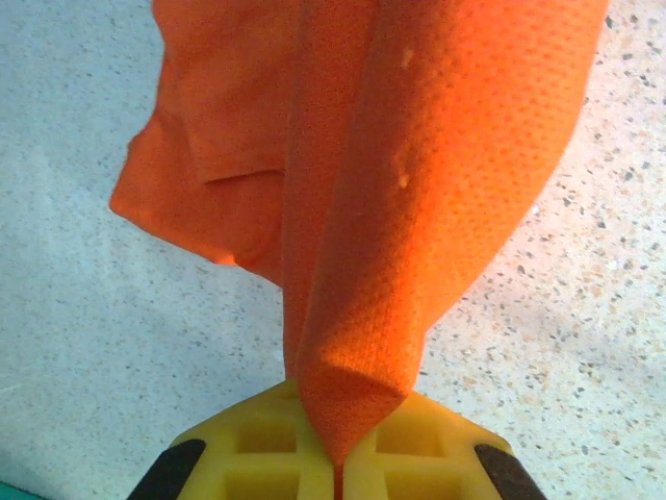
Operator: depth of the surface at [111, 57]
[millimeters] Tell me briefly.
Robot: Somewhere near 314 millimetres.
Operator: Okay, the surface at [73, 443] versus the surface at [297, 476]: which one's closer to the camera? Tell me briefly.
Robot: Looks like the surface at [297, 476].
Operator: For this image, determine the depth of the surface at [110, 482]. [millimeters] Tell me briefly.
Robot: Around 356 millimetres.
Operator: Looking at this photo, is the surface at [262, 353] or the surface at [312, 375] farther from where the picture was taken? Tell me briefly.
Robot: The surface at [262, 353], it's more distant.
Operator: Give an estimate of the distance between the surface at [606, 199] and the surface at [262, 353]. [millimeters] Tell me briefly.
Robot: Roughly 214 millimetres.
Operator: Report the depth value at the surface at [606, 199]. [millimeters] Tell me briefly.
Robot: Around 181 millimetres.
